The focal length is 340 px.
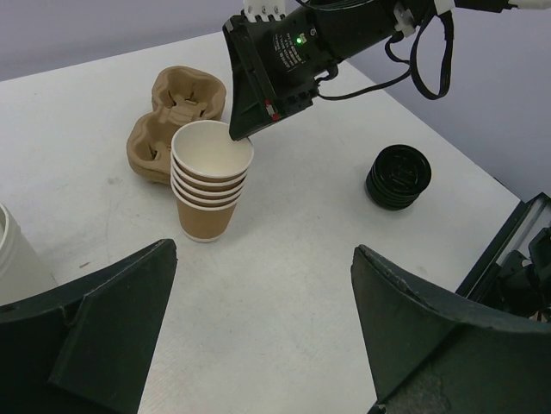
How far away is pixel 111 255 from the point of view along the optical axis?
418mm

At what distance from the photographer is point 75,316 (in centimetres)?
7.6

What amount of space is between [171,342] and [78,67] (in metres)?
0.50

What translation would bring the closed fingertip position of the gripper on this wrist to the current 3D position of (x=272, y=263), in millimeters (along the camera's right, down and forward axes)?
(3, 55, 317)

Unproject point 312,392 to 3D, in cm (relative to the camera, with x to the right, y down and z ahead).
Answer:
(4.4, 20.9, 38.8)

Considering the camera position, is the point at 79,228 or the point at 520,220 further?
the point at 520,220

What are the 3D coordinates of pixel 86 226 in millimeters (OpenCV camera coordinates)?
(-240, 20, 430)

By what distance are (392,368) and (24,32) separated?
0.71 meters

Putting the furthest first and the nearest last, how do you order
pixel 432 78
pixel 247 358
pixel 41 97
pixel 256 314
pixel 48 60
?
pixel 432 78 > pixel 48 60 > pixel 41 97 > pixel 256 314 > pixel 247 358

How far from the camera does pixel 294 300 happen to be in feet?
1.46

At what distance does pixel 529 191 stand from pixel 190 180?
0.72 meters

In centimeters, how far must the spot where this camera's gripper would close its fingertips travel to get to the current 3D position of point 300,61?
20.3

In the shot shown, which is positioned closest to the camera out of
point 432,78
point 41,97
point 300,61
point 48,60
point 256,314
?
point 300,61

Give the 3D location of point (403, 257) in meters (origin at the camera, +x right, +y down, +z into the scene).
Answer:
(0.202, 0.072, 0.527)

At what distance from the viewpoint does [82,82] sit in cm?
56.7

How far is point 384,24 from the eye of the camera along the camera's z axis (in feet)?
0.82

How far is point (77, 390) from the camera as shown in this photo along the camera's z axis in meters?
0.08

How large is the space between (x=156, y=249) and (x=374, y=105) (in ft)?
2.33

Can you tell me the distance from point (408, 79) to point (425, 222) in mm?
393

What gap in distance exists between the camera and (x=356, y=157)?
631 mm

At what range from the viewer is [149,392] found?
13.72 inches

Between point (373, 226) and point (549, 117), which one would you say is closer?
point (373, 226)

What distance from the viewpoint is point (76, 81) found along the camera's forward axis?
1.852ft

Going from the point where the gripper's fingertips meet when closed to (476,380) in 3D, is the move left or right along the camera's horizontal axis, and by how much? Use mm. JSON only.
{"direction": "right", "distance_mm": 40}

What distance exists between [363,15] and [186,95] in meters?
0.38

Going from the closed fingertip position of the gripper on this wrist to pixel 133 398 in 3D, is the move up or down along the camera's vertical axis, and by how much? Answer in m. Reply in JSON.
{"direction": "down", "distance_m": 0.044}

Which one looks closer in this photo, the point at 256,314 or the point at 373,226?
the point at 256,314
